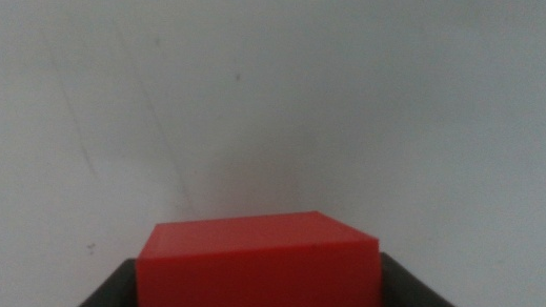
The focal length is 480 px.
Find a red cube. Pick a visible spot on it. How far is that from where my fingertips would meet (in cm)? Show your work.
Where the fingertips would meet: at (257, 295), depth ~ 11.9 cm
Red cube: at (259, 286), depth ~ 10.0 cm
Ahead = object depth - fingertip depth = 10.0 - 11.9 = -1.9 cm
Right of the fingertips ~ 0.0 cm
Down from the fingertips ~ -0.7 cm
Total distance = sqrt(ahead**2 + right**2 + down**2) = sqrt((-1.9)**2 + 0.0**2 + (-0.7)**2) = 2.0 cm
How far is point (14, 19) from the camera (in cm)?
15.6
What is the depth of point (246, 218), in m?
0.16
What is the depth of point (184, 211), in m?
0.17
